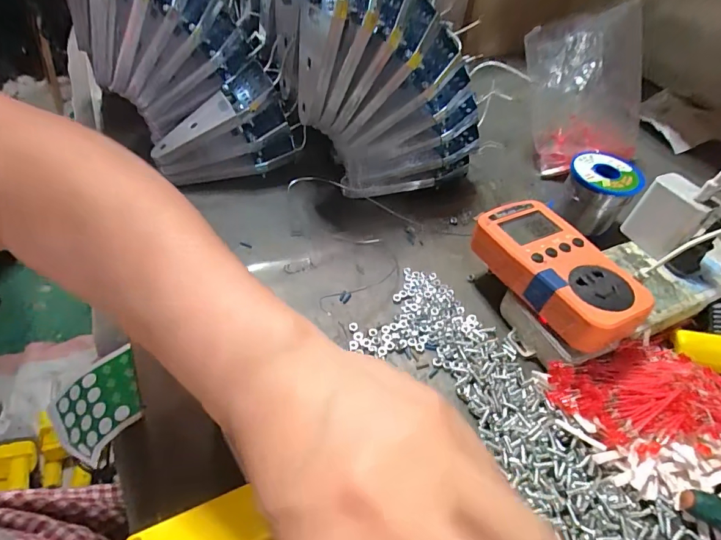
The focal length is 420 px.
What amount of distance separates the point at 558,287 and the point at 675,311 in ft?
0.386

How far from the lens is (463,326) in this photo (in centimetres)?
33.6

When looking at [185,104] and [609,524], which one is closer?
[609,524]

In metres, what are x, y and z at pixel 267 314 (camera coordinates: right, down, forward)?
(-0.038, 0.018, 0.173)

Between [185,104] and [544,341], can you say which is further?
[185,104]

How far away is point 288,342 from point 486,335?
21.2cm

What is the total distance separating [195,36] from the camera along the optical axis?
411 mm

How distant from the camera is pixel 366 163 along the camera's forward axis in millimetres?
421

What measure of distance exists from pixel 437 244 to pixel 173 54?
0.315 m

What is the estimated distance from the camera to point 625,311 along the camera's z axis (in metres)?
0.273

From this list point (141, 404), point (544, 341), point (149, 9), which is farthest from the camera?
point (149, 9)

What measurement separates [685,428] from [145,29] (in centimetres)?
55.2

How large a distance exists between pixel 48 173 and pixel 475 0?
651mm

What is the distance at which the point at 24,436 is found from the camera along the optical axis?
93.2 centimetres

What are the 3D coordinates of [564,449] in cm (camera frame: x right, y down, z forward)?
(13.3, 11.7, 27.7)

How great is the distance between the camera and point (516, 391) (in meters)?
0.299

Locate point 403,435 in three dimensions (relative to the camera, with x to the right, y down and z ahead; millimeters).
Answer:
(12, 47, 121)

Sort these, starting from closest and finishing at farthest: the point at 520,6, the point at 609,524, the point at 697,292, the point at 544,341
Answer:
1. the point at 609,524
2. the point at 544,341
3. the point at 697,292
4. the point at 520,6

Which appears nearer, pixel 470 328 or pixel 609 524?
pixel 609 524

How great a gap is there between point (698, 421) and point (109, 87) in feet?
1.805

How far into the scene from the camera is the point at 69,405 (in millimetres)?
302

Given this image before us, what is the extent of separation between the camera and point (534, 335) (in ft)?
1.041

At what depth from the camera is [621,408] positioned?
10.88 inches
